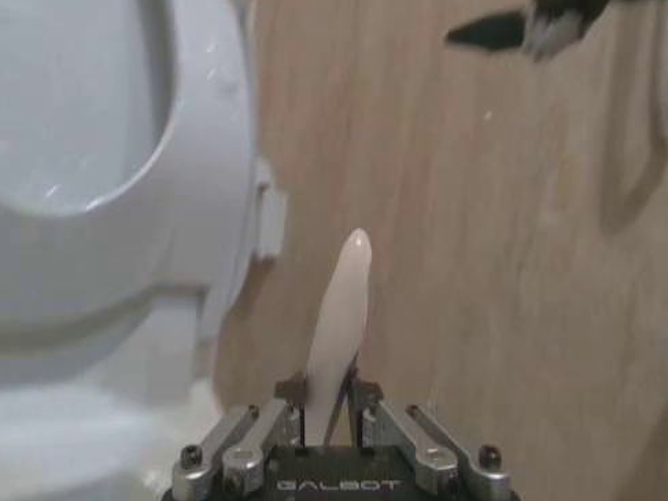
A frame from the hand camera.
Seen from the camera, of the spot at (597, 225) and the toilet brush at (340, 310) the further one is the spot at (597, 225).
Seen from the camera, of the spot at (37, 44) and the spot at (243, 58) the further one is the spot at (243, 58).
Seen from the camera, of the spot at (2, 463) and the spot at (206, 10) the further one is the spot at (206, 10).
